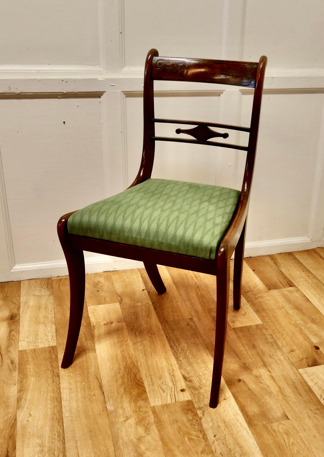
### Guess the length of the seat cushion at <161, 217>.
0.43 m

